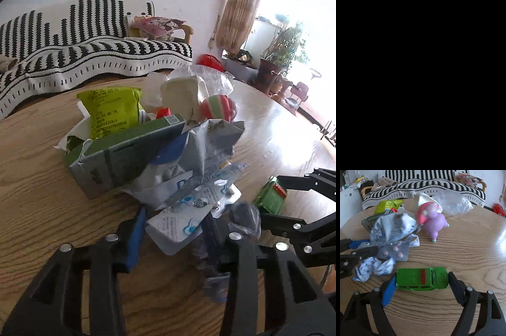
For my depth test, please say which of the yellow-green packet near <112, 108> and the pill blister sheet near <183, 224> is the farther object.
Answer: yellow-green packet
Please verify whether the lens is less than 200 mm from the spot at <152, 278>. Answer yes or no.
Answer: yes
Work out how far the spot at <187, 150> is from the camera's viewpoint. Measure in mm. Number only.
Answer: 120
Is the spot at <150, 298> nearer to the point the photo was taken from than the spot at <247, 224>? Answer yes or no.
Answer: yes
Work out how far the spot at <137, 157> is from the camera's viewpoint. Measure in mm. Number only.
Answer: 128
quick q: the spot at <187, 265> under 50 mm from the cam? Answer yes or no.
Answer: no
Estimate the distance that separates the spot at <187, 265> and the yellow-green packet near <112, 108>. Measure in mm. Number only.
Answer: 147
